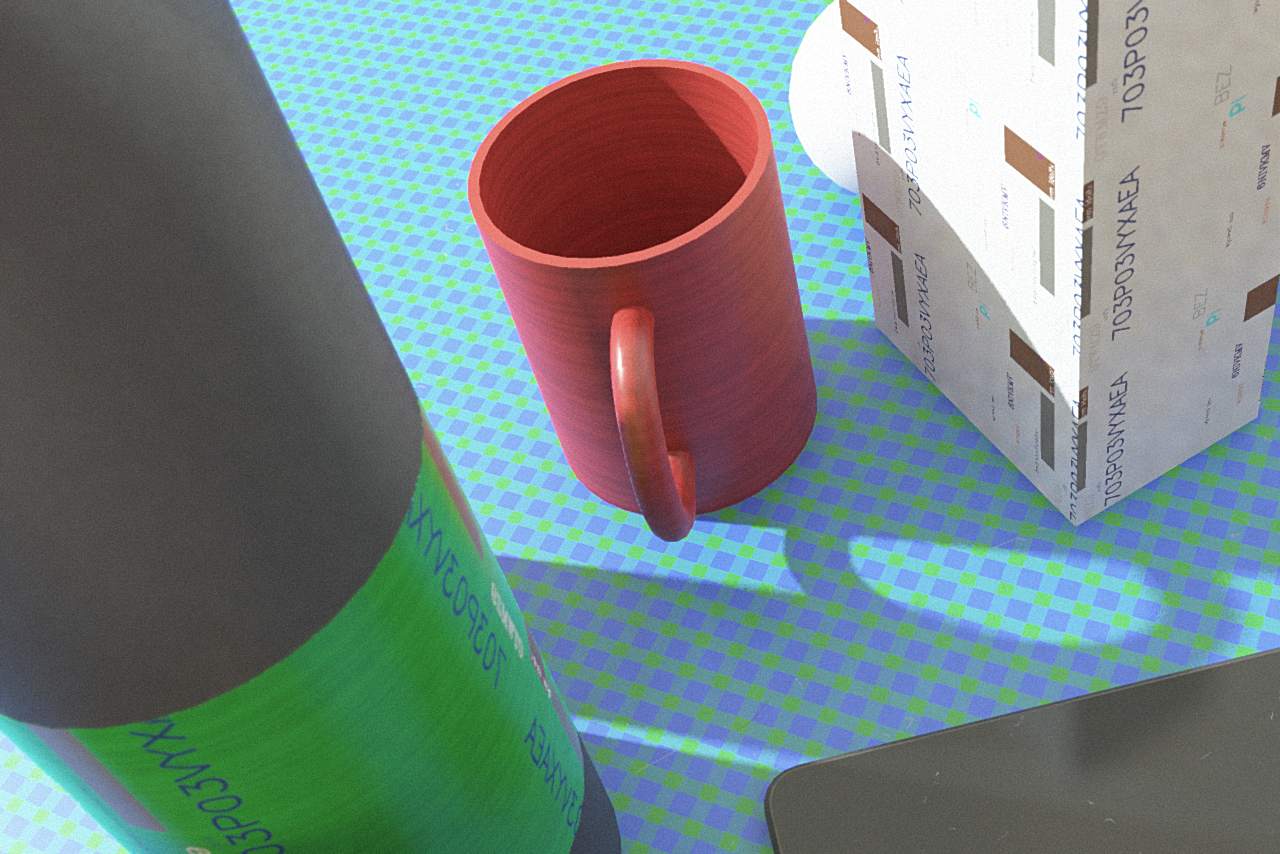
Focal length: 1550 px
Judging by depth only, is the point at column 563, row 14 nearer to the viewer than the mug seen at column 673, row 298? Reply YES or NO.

NO.

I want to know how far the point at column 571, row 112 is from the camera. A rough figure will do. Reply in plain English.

Around 41 cm.

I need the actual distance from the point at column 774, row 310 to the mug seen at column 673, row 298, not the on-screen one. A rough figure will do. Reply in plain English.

My estimate is 4 cm.

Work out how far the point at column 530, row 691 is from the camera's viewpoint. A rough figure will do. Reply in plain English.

Close to 30 cm.

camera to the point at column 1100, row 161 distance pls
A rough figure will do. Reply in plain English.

It's roughly 31 cm from the lens.

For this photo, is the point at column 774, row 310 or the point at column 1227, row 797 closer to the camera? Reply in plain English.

The point at column 1227, row 797 is in front.

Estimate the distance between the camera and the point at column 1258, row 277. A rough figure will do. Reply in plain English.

36 cm.

